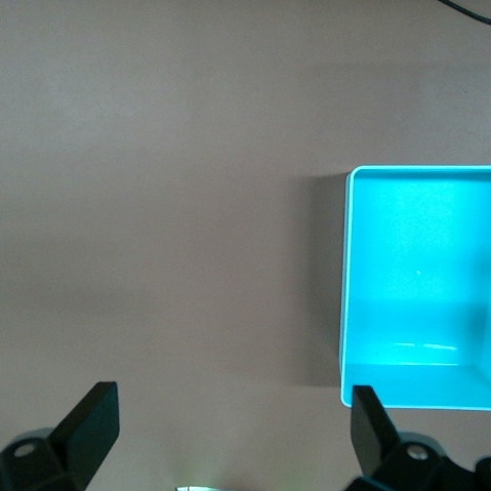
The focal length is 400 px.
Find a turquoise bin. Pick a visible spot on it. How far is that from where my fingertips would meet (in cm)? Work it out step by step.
Where the fingertips would meet: pixel (238, 392), depth ≈ 16.4 cm
Turquoise bin: pixel (443, 272), depth ≈ 55.4 cm
Ahead = object depth - fingertip depth = 55.4 - 16.4 = 39.0 cm
Right of the fingertips ≈ 26.1 cm
Down from the fingertips ≈ -2.5 cm
Straight-line distance = sqrt(ahead^2 + right^2 + down^2) = sqrt(39.0^2 + 26.1^2 + (-2.5)^2) = 47.0 cm
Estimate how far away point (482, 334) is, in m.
0.569
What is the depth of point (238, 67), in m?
0.509
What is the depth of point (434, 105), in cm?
50.6
